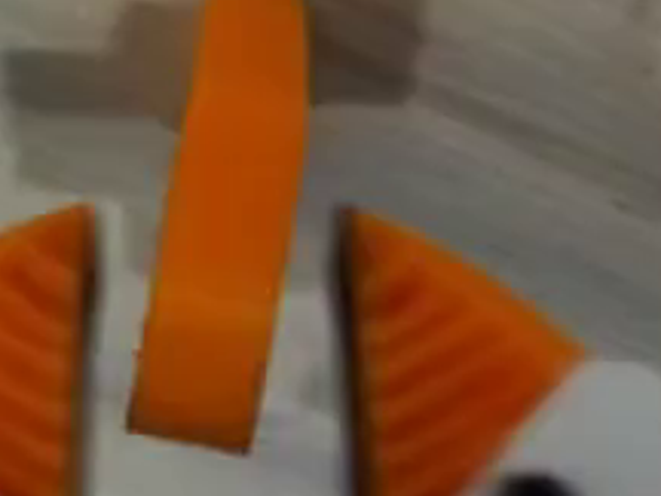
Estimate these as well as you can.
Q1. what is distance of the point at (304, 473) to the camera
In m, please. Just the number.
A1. 0.303

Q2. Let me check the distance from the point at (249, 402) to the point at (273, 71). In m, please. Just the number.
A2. 0.058

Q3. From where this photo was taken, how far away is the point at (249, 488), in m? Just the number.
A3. 0.306

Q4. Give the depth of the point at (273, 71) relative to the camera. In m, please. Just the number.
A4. 0.190

